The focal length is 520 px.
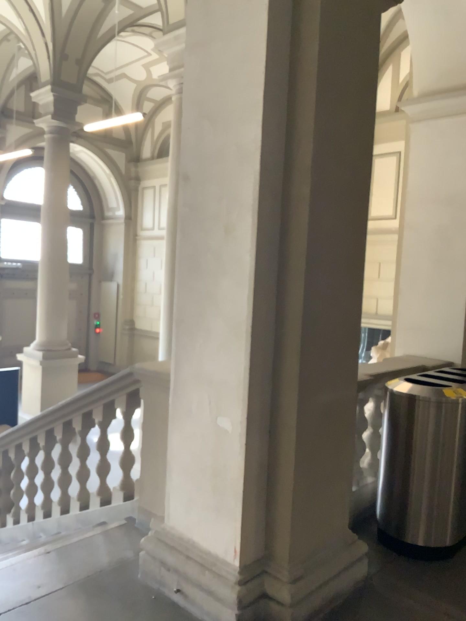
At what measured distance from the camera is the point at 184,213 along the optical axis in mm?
2658

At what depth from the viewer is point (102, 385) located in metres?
3.67

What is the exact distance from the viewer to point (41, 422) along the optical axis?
4.00 meters

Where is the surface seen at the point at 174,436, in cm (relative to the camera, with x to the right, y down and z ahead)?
(-30, 69, 270)

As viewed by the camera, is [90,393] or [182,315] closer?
[182,315]

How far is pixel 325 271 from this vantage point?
2502mm

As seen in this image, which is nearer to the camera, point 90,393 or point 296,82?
point 296,82

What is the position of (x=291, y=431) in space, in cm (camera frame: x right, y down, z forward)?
(28, 60, 243)

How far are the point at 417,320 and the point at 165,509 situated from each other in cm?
279

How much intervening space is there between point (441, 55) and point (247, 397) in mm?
3531

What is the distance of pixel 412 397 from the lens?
3.08 metres

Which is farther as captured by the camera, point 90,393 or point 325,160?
point 90,393

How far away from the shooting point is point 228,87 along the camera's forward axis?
2.43 m

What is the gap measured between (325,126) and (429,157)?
93.8 inches

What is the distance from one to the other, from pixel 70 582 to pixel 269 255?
1.97 meters

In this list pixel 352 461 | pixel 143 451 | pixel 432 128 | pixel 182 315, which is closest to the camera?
pixel 182 315

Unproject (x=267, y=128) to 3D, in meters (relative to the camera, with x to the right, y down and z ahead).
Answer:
(0.16, -0.80, 2.38)

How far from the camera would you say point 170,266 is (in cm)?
269

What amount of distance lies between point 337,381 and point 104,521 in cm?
180

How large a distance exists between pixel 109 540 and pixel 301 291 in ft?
6.27

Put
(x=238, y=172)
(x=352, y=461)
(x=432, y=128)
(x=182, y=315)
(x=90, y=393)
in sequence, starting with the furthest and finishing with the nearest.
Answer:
1. (x=432, y=128)
2. (x=90, y=393)
3. (x=352, y=461)
4. (x=182, y=315)
5. (x=238, y=172)

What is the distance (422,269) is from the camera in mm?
4488

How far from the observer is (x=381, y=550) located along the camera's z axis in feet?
10.4
